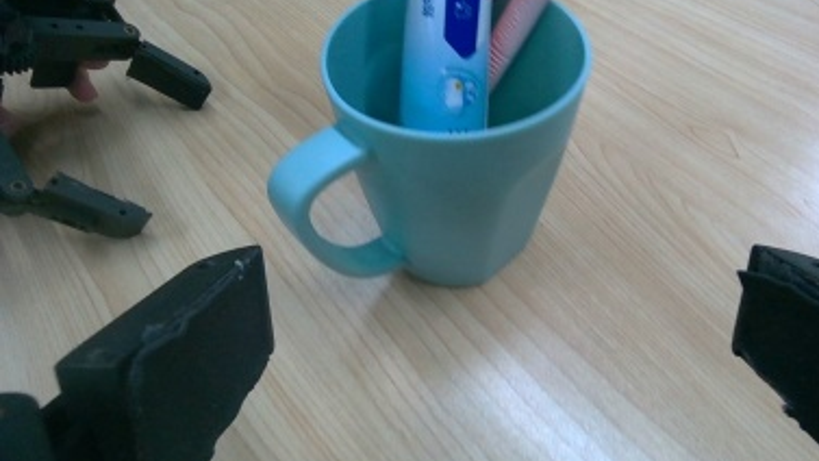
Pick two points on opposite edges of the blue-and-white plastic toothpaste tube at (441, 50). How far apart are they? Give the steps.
Actual span ≈ 2.7 cm
Edge pixels: (404, 49), (487, 52)
Span in pixels = sqrt((487 - 404)^2 + (52 - 49)^2) = 83 px
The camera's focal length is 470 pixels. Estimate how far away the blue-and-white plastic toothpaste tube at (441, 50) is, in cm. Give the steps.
Distance = focal length * actual span / span in pixels = 470 * 2.7 / 83 = 15.3 cm
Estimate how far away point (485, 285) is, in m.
0.21
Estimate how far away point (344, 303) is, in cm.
21.1
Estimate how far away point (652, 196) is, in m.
0.24
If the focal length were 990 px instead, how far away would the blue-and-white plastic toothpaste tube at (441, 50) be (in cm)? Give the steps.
Distance = focal length * actual span / span in pixels = 990 * 2.7 / 83 = 32.2 cm
